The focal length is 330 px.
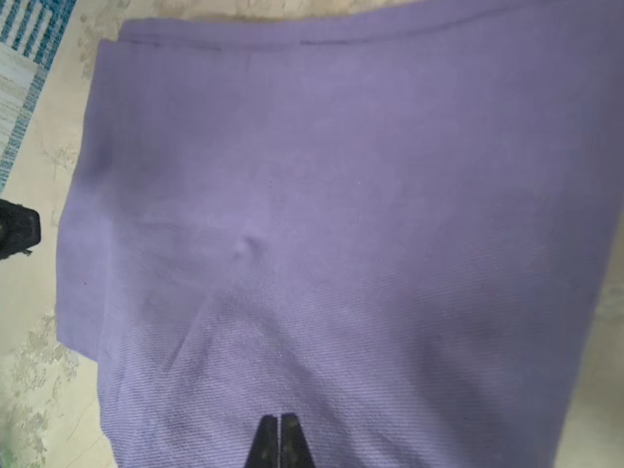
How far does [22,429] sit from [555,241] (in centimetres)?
45.7

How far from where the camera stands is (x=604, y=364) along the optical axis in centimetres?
14.2

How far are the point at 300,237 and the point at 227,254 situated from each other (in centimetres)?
4.6

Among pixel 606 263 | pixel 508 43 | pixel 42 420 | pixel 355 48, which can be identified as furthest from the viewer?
pixel 42 420

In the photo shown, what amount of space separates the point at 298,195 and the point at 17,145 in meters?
0.52

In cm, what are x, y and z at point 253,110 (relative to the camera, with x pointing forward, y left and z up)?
(21.4, 3.9, 7.4)

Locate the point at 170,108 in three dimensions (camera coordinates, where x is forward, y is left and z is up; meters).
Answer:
(0.241, 0.107, 0.088)

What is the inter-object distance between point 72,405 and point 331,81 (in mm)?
328

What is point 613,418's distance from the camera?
13.8 cm

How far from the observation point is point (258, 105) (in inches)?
8.42

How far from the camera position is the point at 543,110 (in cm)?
15.9

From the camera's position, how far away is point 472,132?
0.17m

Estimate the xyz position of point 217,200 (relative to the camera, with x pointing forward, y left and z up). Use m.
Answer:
(0.201, 0.060, 0.019)

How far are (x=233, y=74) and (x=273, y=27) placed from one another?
1.57 inches

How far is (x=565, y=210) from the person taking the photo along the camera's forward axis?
150 millimetres

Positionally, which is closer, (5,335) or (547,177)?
(547,177)

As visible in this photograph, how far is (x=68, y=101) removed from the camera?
1.198ft

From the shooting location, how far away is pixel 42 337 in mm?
306

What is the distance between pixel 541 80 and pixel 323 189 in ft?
0.35

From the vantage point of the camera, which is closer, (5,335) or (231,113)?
(231,113)

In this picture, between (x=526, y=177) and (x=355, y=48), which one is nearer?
(x=526, y=177)

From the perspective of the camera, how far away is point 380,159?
17.5 centimetres

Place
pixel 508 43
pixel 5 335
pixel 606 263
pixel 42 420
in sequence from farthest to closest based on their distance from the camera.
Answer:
1. pixel 5 335
2. pixel 42 420
3. pixel 508 43
4. pixel 606 263
